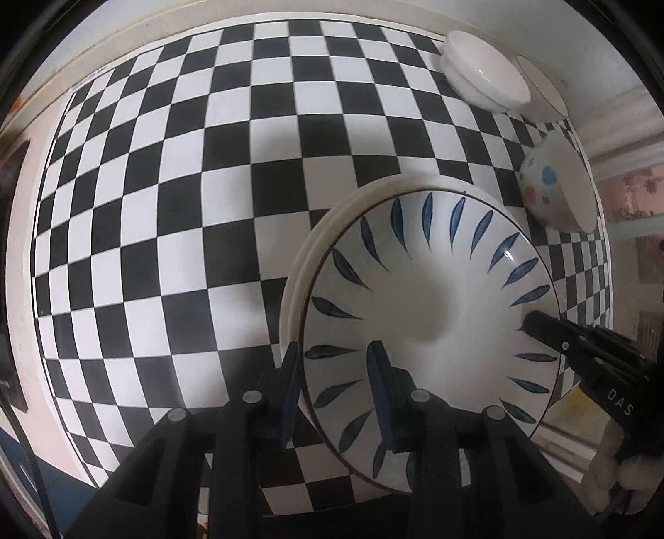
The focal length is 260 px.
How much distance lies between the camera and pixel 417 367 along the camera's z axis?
142mm

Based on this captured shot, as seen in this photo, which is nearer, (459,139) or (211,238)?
(211,238)

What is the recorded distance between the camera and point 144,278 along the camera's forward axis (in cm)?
14.0

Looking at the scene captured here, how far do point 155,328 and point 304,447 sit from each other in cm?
13.4

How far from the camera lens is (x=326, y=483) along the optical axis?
0.156 meters

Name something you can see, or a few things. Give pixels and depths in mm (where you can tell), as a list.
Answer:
- dotted bowl (552, 191)
- plain white bowl (485, 74)
- larger white plate (315, 253)
- thin-rimmed bowl (539, 86)
- checkered mat (165, 207): 144 mm

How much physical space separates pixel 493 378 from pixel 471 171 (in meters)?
0.169

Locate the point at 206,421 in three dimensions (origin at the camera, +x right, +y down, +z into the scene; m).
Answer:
(-0.040, 0.045, 0.064)

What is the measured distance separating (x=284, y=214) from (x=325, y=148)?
0.058m

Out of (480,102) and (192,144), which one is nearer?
(192,144)

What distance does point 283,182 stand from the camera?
15.9cm

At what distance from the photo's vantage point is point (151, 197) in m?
0.142

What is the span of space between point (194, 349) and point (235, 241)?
7.6 cm

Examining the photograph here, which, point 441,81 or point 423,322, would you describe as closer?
point 423,322

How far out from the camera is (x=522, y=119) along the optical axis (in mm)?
210

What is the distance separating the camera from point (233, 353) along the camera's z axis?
0.487ft

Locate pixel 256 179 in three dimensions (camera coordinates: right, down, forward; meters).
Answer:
(-0.051, -0.067, 0.156)

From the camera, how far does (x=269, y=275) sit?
0.507ft
